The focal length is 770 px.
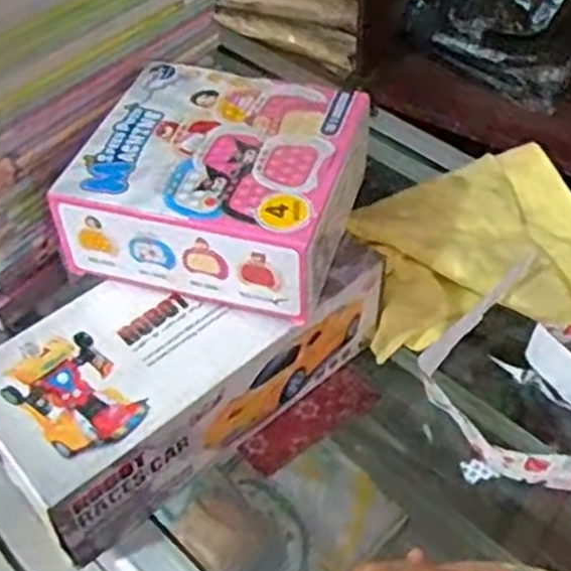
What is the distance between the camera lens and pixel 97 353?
397mm

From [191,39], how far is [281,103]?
0.106m

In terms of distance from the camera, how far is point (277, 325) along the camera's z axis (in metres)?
0.403

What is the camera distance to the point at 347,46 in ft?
2.973

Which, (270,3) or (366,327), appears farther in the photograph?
(270,3)

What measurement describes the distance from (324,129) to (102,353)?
16.9cm

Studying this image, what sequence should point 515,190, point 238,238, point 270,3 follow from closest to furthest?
point 238,238
point 515,190
point 270,3

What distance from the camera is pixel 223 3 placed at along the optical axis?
3.205 ft

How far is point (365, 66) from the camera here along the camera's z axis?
90.5 cm

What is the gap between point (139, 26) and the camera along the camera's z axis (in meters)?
0.461

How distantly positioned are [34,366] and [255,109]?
18.3 cm

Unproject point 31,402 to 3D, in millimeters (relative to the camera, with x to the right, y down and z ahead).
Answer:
(-123, 56, 381)

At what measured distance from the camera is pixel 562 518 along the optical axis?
4.095ft

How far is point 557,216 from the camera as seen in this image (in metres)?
0.553

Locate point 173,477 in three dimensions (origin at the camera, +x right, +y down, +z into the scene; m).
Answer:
(-0.059, 0.100, 0.415)

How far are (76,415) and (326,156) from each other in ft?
0.596

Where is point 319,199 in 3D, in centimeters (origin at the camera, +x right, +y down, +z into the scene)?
(1.7, -4.4, 38.6)

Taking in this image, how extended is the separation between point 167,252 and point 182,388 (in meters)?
0.070

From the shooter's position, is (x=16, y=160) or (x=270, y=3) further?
(x=270, y=3)

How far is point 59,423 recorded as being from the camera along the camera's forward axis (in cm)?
37.4

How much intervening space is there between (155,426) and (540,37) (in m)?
0.659

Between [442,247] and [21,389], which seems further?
[442,247]

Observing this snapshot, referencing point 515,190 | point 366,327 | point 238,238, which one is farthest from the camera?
point 515,190
